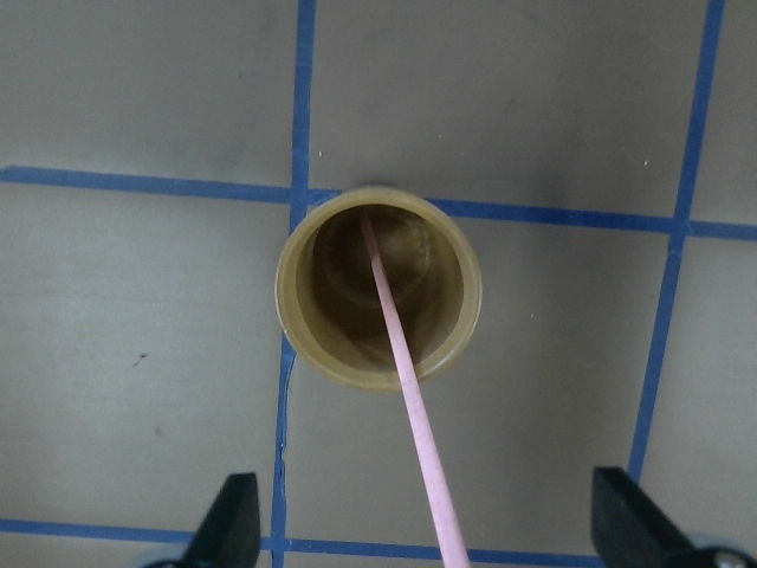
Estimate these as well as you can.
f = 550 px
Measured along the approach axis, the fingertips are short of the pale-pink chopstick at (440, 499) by 2cm.
